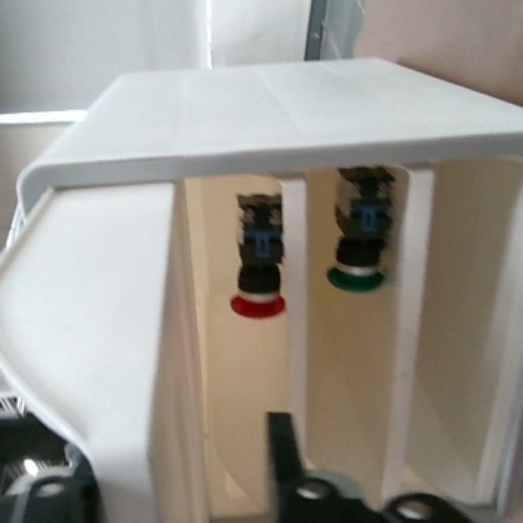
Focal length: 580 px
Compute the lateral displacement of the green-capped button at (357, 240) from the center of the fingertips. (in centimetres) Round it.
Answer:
9 to the right
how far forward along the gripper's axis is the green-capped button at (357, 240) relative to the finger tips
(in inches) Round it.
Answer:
8
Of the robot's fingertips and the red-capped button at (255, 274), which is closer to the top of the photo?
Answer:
The red-capped button at (255, 274)
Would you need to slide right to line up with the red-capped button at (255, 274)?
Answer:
Yes
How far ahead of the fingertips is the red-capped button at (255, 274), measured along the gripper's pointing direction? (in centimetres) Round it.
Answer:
21
